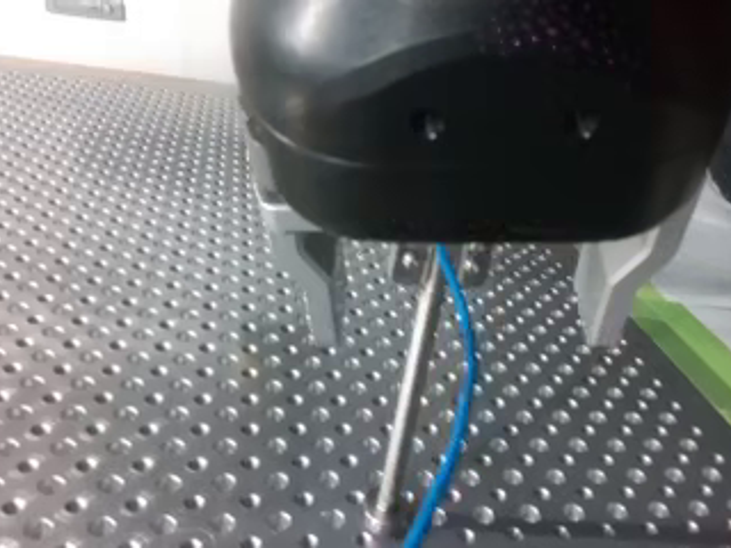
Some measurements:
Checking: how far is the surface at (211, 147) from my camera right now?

60.6 centimetres

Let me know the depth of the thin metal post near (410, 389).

23.2 centimetres

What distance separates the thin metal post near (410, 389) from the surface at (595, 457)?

12.8 centimetres

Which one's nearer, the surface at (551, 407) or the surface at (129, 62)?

The surface at (551, 407)

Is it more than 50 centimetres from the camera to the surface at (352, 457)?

Nope

